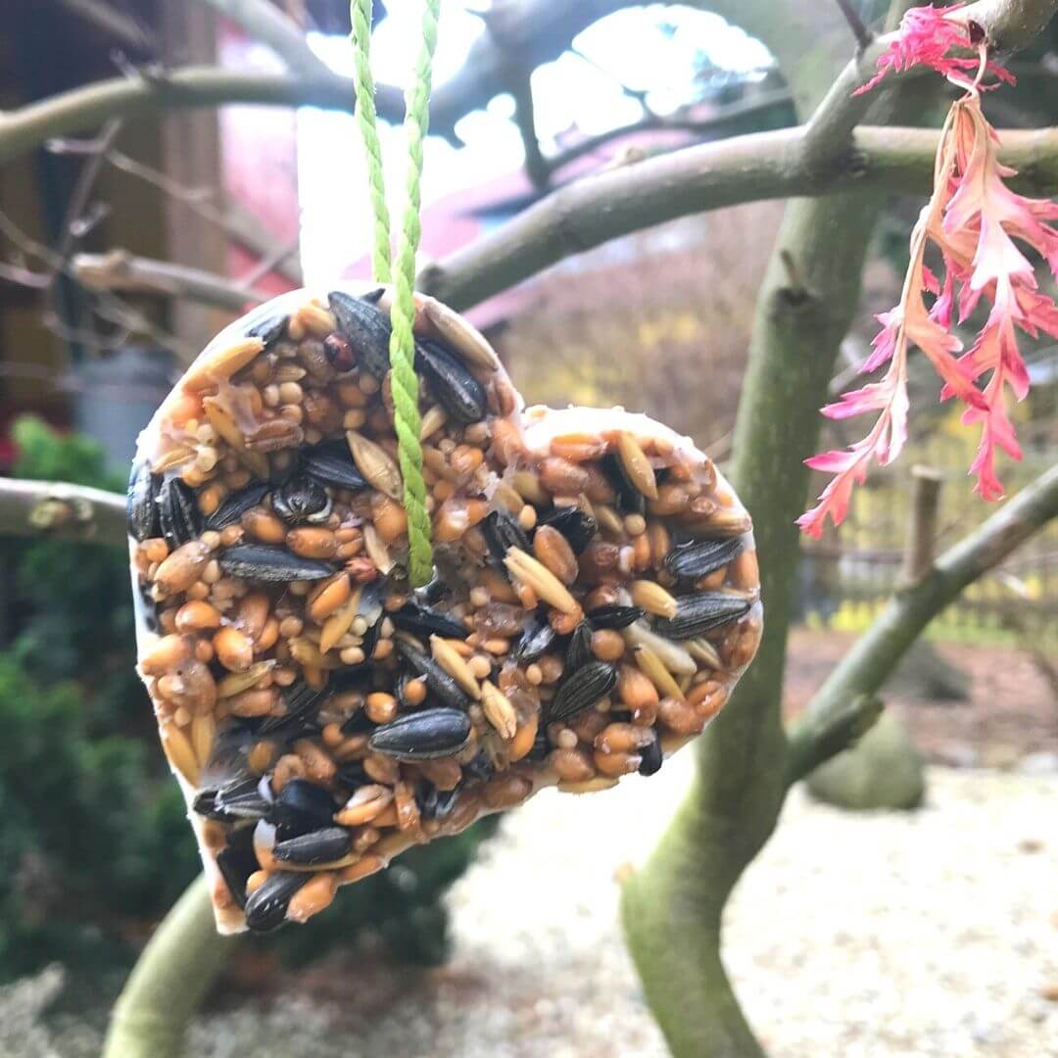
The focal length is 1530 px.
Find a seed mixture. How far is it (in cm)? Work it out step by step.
Pixel: (377, 656)
Edges: (139, 624), (752, 560)
Size in the image = √((752 - 139)² + (624 - 560)²) = 616 px
Real size ≈ 6.4 cm
Distance from the camera = focal length × real size / size in the image = 1530 × 6.4 / 616 = 15.9 cm
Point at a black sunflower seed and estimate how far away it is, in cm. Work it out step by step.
Pixel: (272, 564)
Edges: (219, 558), (334, 571)
Size in the image = √((334 - 219)² + (571 - 558)²) = 116 px
Real size ≈ 1.2 cm
Distance from the camera = focal length × real size / size in the image = 1530 × 1.2 / 116 = 15.8 cm
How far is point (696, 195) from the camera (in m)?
0.202
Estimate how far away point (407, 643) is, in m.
0.161
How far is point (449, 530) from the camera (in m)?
0.157
